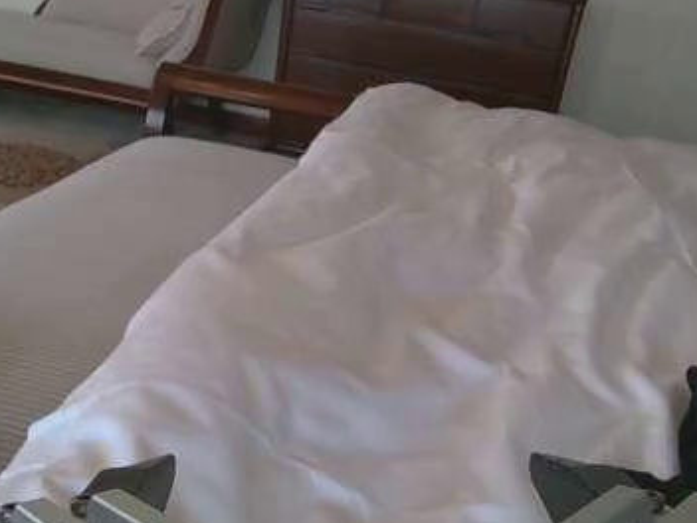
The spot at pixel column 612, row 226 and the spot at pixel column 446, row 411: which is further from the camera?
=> The spot at pixel column 612, row 226 is further.
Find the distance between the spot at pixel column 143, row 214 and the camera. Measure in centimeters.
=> I'd estimate 126.7 cm.
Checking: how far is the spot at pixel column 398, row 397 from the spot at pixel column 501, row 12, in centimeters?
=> Straight line: 274.5 cm.
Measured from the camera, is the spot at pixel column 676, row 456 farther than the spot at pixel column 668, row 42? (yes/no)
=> no
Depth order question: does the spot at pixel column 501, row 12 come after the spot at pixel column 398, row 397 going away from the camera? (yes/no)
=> yes
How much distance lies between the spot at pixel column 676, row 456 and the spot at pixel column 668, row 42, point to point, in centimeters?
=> Around 328.7 cm, point to point.
